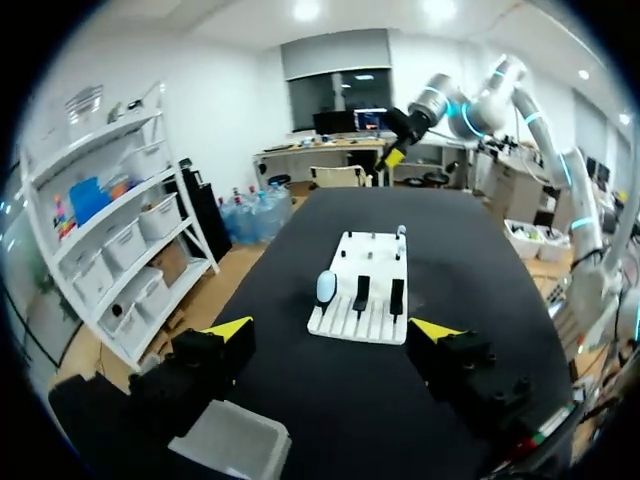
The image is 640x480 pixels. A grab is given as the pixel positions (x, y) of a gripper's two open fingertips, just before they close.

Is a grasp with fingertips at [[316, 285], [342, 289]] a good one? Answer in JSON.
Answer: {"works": true}

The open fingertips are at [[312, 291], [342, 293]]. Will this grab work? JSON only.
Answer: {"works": true}

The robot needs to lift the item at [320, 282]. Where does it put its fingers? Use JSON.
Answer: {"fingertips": [[314, 290], [339, 294]]}

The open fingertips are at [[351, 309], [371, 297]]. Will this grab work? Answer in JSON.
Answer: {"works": false, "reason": "finger_hits_object"}

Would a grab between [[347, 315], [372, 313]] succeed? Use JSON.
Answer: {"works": true}

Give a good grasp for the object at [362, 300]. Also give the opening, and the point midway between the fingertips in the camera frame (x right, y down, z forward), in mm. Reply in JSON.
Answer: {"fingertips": [[349, 302], [373, 304]], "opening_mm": 41, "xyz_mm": [54, 101, 345]}

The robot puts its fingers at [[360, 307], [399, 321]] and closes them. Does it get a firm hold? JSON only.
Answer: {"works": false, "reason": "blocked"}

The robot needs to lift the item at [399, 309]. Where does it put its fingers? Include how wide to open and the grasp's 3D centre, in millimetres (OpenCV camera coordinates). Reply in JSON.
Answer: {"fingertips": [[383, 304], [408, 305]], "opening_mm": 42, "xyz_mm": [109, 100, 324]}

